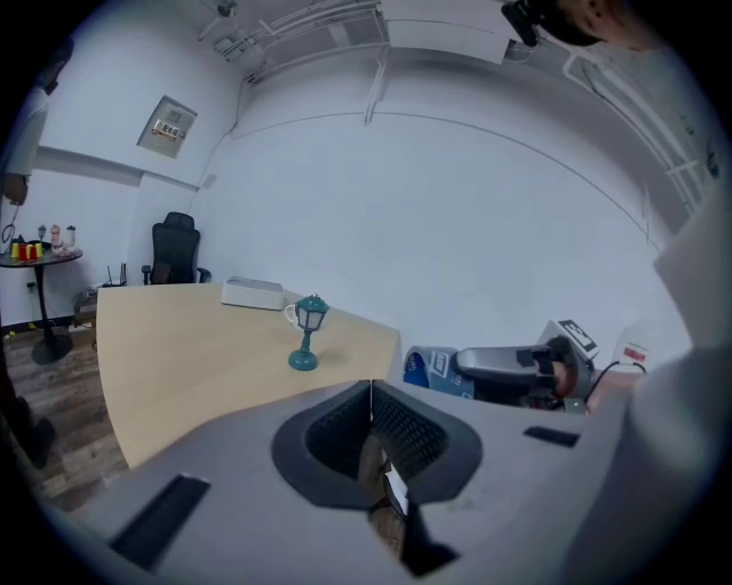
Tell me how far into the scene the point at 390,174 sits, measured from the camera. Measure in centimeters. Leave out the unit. 90.9
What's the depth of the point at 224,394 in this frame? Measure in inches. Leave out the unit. 9.5
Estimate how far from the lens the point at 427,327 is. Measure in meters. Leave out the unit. 0.923
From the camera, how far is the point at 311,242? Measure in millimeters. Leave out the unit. 1063
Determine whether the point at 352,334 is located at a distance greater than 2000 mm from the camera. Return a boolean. false
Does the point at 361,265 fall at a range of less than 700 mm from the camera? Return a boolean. false
